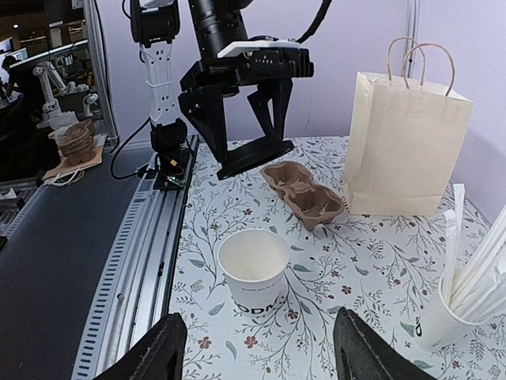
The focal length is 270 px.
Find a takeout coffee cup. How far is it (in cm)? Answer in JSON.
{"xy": [254, 256], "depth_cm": 36.2}
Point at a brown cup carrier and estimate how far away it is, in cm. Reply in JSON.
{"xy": [313, 202], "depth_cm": 55.3}
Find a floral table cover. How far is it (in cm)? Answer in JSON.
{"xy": [375, 265], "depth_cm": 42.2}
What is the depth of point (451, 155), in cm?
42.6
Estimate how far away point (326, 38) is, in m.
0.73
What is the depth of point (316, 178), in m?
0.65
